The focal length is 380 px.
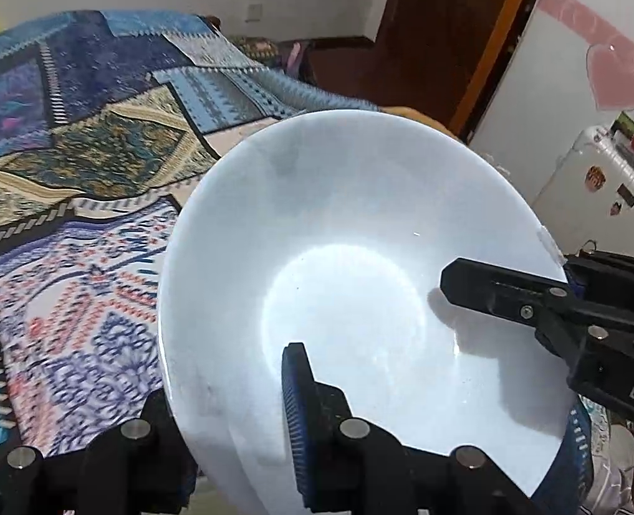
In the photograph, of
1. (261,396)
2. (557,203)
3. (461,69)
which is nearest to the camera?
(261,396)

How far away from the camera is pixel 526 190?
1.149 m

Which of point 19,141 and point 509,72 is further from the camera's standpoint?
point 509,72

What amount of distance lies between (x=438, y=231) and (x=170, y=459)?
130 millimetres

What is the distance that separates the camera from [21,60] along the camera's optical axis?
41.4cm

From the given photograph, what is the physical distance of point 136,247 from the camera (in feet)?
0.833

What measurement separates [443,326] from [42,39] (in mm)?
693

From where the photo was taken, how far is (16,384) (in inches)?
6.92

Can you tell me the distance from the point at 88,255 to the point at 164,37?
45.8 centimetres

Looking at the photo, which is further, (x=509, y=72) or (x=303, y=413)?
(x=509, y=72)

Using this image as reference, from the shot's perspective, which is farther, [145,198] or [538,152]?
[538,152]

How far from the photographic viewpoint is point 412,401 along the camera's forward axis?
0.138 meters

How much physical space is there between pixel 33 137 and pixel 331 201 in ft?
1.289

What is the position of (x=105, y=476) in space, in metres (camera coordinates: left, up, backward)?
(0.038, -0.042, -0.056)

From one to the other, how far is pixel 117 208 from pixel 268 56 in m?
1.225

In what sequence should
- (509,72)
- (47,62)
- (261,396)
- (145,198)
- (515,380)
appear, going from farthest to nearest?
(509,72), (47,62), (145,198), (515,380), (261,396)

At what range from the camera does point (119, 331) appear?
8.40 inches

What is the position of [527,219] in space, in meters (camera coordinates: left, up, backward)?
(-0.087, 0.015, -0.139)

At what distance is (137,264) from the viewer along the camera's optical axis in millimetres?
247

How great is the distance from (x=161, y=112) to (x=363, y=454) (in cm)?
43.7

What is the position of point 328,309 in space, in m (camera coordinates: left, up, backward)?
(-0.004, -0.019, -0.142)

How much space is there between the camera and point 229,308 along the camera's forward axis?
4.59 inches

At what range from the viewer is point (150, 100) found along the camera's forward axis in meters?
0.406
